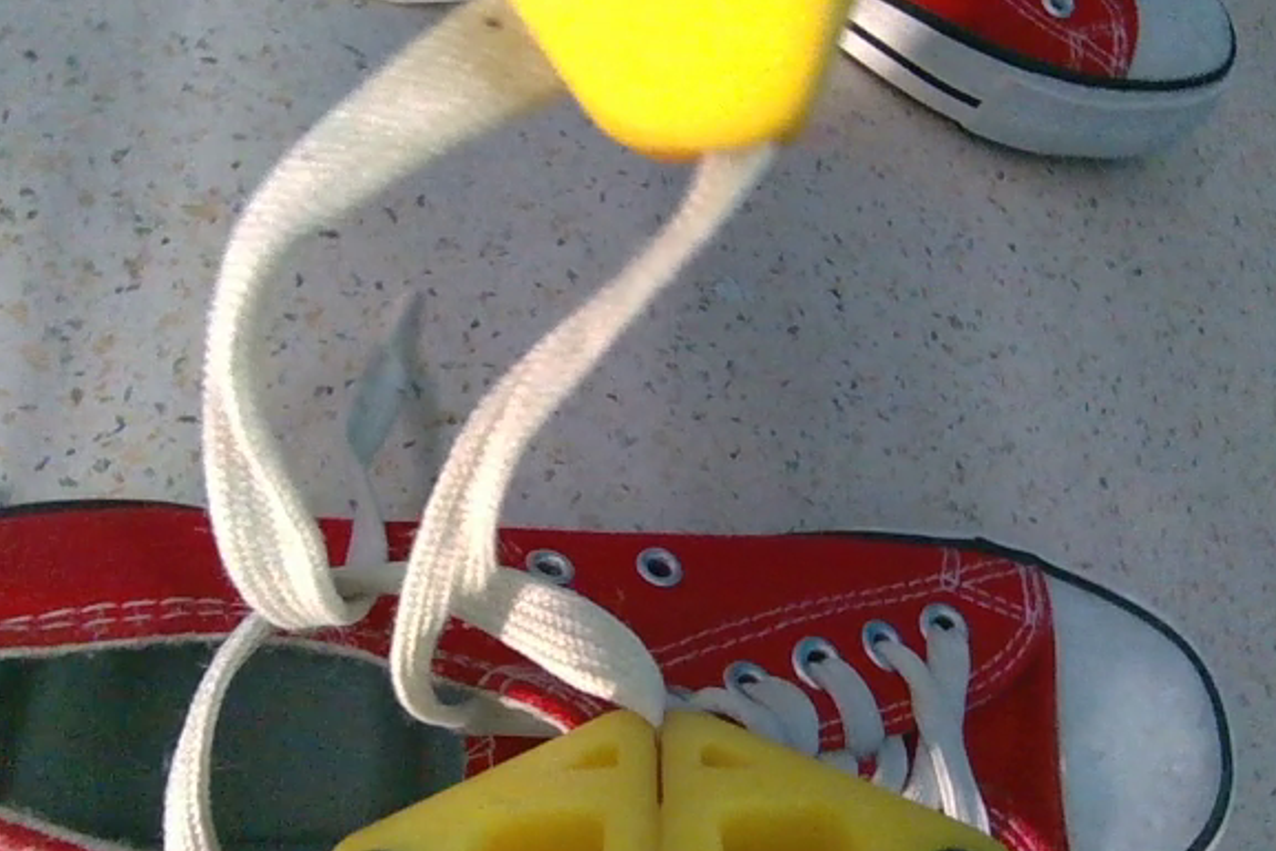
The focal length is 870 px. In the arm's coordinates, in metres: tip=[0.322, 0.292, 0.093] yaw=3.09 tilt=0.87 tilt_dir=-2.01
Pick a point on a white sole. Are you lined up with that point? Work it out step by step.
White sole: at (1027, 109)
Where the gripper would land, going straight down: (488, 749)
Offset right in the image ≈ 0.143 m
Offset up in the image ≈ 0.172 m
Image right, in the arm's axes = (cos(yaw), sin(yaw)) = (cos(3.09), sin(3.09)) = (-0.999, 0.052)
Image up, in the arm's axes = (-sin(yaw), cos(yaw)) = (-0.052, -0.999)
Move = offset right × image right + offset up × image up = 0.143 × (-0.999, 0.052) + 0.172 × (-0.052, -0.999) = (-0.152, -0.164) m
Goal = tip + move = (0.322, 0.292) + (-0.152, -0.164) = (0.170, 0.128) m
Length of the move = √((-0.152)² + (-0.164)²) = 0.224 m
Lined up (within 0.02 m)? 0.224 ≥ 0.02, so no
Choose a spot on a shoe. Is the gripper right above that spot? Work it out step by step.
Shoe: at (1031, 20)
Where the gripper would land, going straight down: (488, 749)
Offset right in the image ≈ 0.133 m
Offset up in the image ≈ 0.187 m
Image right, in the arm's axes = (cos(yaw), sin(yaw)) = (cos(3.09), sin(3.09)) = (-0.999, 0.052)
Image up, in the arm's axes = (-sin(yaw), cos(yaw)) = (-0.052, -0.999)
Move = offset right × image right + offset up × image up = 0.133 × (-0.999, 0.052) + 0.187 × (-0.052, -0.999) = (-0.143, -0.180) m
Goal = tip + move = (0.322, 0.292) + (-0.143, -0.180) = (0.179, 0.112) m
Length of the move = √((-0.143)² + (-0.180)²) = 0.230 m
Lined up (within 0.02 m)? 0.230 ≥ 0.02, so no
